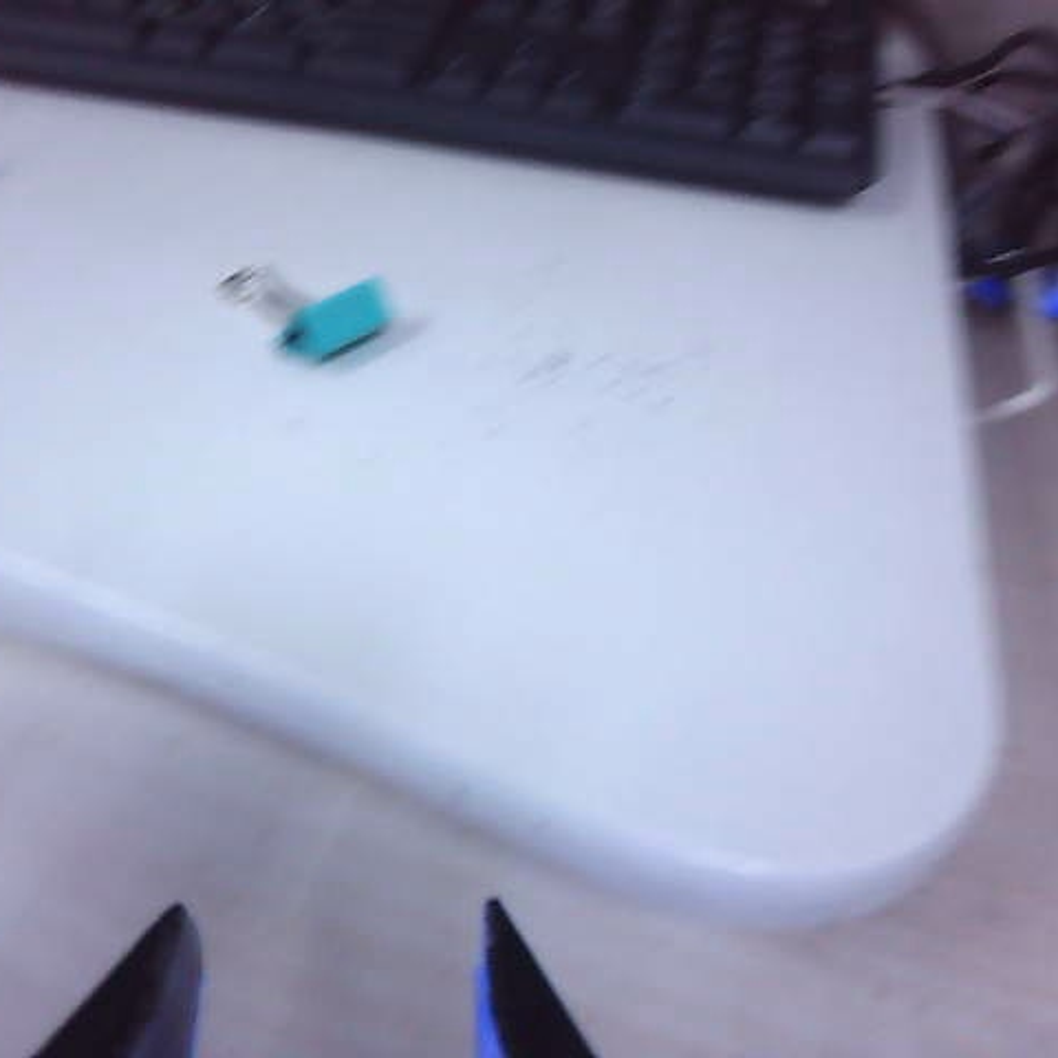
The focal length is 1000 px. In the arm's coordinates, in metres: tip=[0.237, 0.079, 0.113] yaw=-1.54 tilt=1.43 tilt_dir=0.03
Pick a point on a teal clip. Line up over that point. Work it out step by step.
Teal clip: at (333, 320)
Where the gripper would land: below the image
Gap right in the image ≈ -0.019 m
Gap up in the image ≈ 0.167 m
Image right, in the arm's axes = (cos(yaw), sin(yaw)) = (cos(-1.54), sin(-1.54)) = (0.031, -1.000)
Image up, in the arm's axes = (-sin(yaw), cos(yaw)) = (1.000, 0.031)
Move = gap right × image right + gap up × image up = -0.019 × (0.031, -1.000) + 0.167 × (1.000, 0.031) = (0.166, 0.024) m
Goal = tip + move = (0.237, 0.079) + (0.166, 0.024) = (0.403, 0.103) m
Length of the move = √(0.166² + 0.024²) = 0.168 m
Lined up before the move (within 0.02 m)? 0.168 ≥ 0.02, so no
